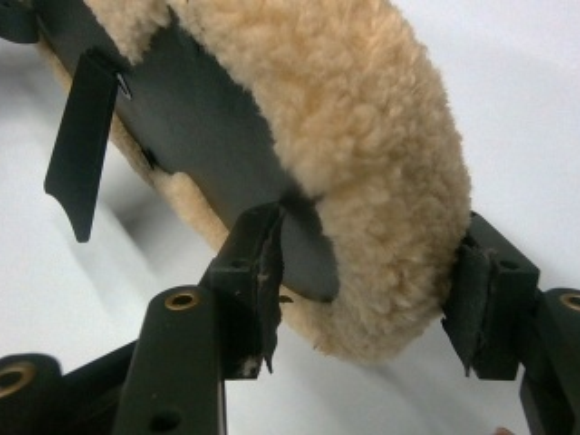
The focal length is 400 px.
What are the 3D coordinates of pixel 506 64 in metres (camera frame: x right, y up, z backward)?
(0.128, 0.090, -0.223)

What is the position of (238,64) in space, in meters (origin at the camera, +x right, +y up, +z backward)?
(-0.009, 0.028, -0.072)

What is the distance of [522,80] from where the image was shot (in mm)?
214

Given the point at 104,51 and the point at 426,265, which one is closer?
the point at 426,265

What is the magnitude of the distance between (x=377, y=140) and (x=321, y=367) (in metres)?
0.12

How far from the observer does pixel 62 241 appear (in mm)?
216

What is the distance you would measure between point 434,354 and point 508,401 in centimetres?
2.9

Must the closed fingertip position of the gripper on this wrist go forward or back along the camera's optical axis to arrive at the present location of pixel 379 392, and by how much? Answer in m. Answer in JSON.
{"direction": "forward", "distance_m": 0.035}

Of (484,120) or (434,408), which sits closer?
(434,408)

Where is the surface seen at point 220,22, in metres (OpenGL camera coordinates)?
(-0.012, 0.035, -0.070)

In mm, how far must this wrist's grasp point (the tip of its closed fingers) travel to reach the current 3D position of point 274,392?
79

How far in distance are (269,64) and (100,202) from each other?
0.19 m

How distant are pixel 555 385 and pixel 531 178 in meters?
0.15

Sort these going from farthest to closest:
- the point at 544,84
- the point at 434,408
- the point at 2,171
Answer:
the point at 2,171, the point at 544,84, the point at 434,408

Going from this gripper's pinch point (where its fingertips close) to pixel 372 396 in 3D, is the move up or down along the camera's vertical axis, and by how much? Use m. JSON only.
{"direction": "down", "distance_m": 0.061}

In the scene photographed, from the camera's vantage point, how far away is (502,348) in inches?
2.72

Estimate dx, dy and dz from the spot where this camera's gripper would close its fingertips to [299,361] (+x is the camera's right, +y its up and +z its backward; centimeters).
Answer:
(-1.2, -5.2, -4.8)

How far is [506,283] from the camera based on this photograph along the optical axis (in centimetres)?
6.5

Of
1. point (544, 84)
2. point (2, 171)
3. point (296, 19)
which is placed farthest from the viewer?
point (2, 171)

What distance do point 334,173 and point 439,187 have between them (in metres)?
0.02

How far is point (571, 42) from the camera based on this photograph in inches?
8.74

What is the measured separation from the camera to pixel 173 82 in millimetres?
127

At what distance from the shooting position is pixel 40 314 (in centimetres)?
19.5

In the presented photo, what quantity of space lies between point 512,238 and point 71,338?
20.3 centimetres

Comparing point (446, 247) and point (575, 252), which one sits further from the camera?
point (575, 252)

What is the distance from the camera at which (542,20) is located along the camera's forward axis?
0.777ft

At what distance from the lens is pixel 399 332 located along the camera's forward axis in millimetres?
86
